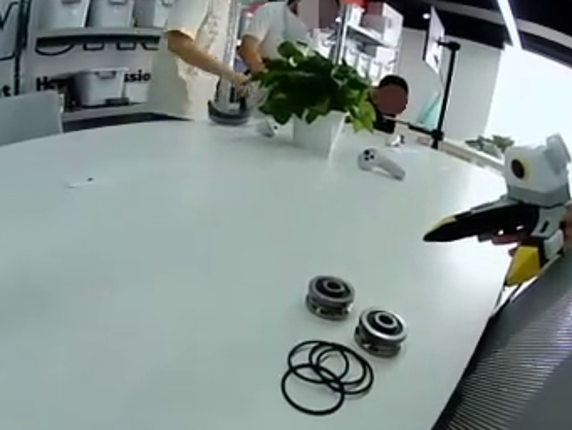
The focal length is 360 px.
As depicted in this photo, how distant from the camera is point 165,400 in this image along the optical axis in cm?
18.2

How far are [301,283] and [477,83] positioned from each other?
584.6 centimetres

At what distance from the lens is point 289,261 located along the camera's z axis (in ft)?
1.224

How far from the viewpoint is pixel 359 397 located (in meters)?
0.211

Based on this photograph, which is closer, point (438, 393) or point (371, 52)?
point (438, 393)

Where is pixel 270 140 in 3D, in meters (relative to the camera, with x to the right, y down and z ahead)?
(-0.044, -0.232, 1.080)

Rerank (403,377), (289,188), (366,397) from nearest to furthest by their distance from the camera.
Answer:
(366,397) → (403,377) → (289,188)

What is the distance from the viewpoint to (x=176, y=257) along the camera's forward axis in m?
0.343

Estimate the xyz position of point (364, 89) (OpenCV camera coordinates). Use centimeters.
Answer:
(21.8, -35.8, 93.8)

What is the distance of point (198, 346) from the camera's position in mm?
233

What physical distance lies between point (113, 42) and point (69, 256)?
9.019ft

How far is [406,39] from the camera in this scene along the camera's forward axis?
17.189ft

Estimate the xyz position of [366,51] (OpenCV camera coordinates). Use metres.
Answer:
(1.084, -2.272, 4.391)

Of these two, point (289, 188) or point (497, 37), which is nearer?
point (289, 188)

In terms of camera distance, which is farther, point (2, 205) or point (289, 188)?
point (289, 188)

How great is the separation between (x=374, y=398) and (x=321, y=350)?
5.7cm

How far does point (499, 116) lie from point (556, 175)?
5.456 m

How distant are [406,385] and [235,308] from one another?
150 mm

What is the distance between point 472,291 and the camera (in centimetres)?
38.4

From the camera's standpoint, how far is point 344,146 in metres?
1.220

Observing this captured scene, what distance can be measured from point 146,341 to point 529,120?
5.755 metres

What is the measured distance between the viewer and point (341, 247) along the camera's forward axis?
0.425 metres

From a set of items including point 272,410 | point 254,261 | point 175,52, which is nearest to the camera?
point 272,410
